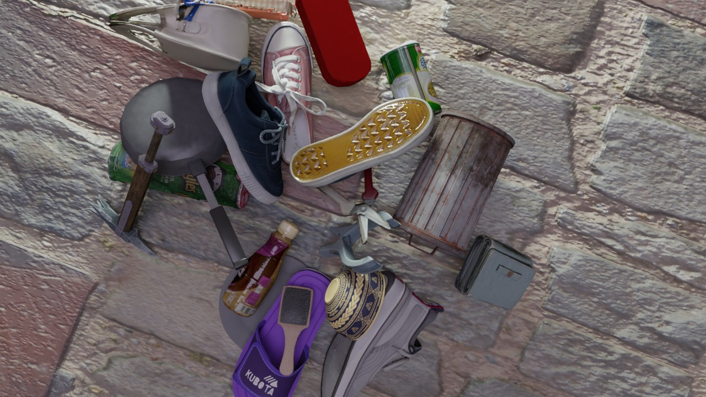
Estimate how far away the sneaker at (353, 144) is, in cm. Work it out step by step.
Edges: (297, 181), (430, 107)
True size across the line of sight ≈ 23.8 cm
Apparent size = √((430 − 297)² + (181 − 107)²) = 152 px
Focal length ≈ 510 px
Distance = focal length × true size / apparent size = 510 × 23.8 / 152 = 79.9 cm
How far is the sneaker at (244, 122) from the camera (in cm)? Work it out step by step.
Edges: (213, 72), (275, 202)
True size across the line of sight ≈ 21.8 cm
Apparent size = √((275 − 213)² + (202 − 72)²) = 144 px
Distance = focal length × true size / apparent size = 510 × 21.8 / 144 = 77.2 cm
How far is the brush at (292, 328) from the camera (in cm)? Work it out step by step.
Edges: (299, 286), (286, 375)
True size across the line of sight ≈ 14.0 cm
Apparent size = √((299 − 286)² + (375 − 286)²) = 90 px
Distance = focal length × true size / apparent size = 510 × 14.0 / 90 = 79.3 cm
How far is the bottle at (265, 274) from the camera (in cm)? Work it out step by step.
Edges: (292, 222), (233, 311)
True size across the line of sight ≈ 17.4 cm
Apparent size = √((292 − 233)² + (311 − 222)²) = 107 px
Distance = focal length × true size / apparent size = 510 × 17.4 / 107 = 82.9 cm
